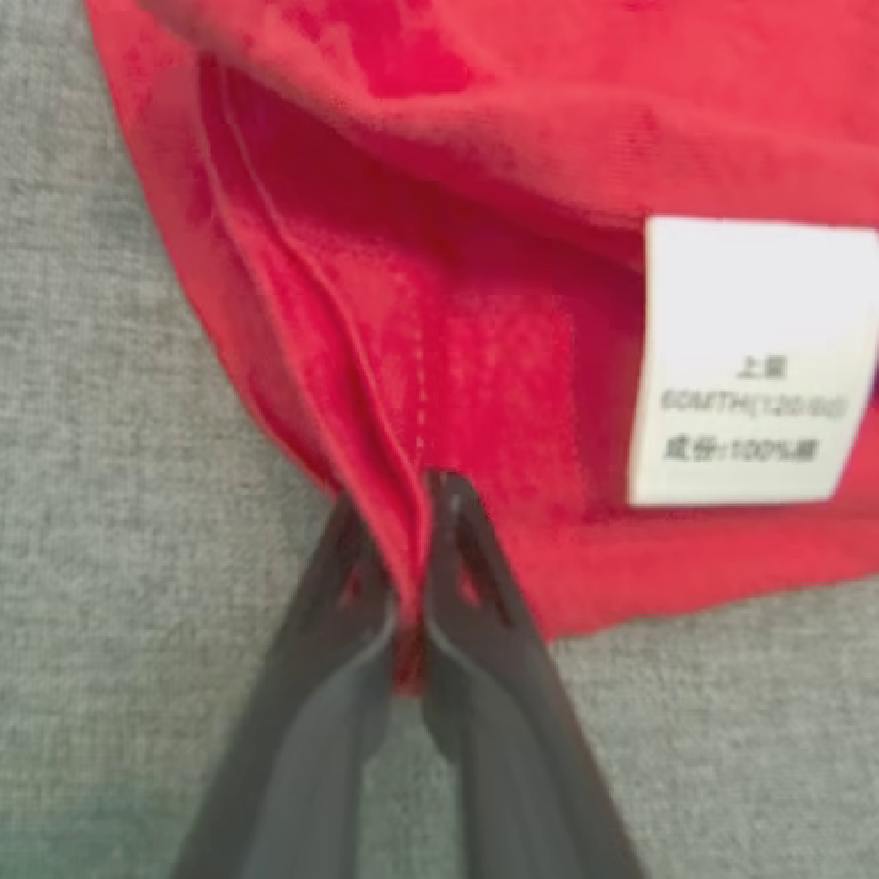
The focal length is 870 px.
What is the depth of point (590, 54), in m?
0.126
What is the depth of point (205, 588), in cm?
9.3
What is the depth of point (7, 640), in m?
0.088
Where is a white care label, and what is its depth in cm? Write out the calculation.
Position in the image: (755, 364)
Opposite edges: (749, 505), (770, 222)
Size in the image = √((770 - 749)² + (505 - 222)²) = 284 px
Physical size ≈ 3.3 cm
Depth = focal length · physical size / size in the image = 870 · 3.3 / 284 = 10.1 cm
